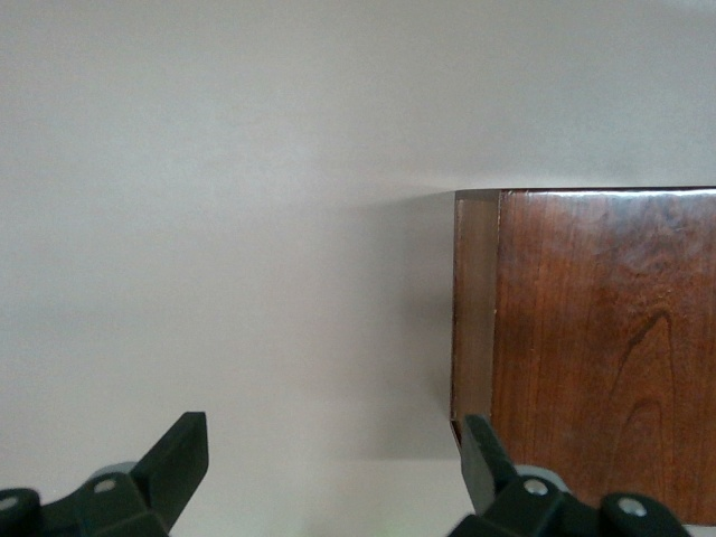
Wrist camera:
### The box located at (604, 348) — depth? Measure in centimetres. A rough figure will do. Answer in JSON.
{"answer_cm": 41}

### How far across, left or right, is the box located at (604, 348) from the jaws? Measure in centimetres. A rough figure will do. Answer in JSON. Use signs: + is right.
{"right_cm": 24}

